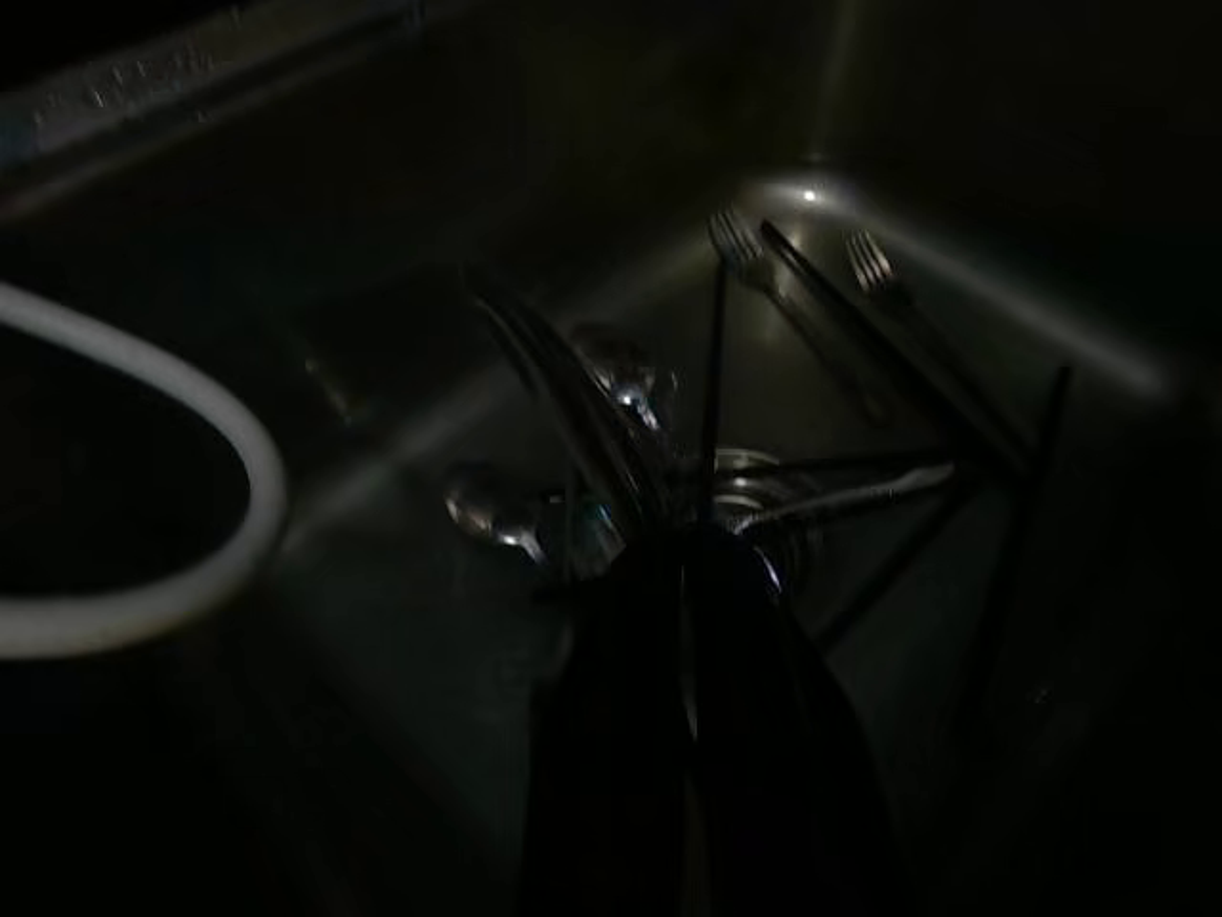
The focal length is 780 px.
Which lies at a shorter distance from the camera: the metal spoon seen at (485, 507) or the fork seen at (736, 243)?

the metal spoon

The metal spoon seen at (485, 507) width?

roughly 30 millimetres

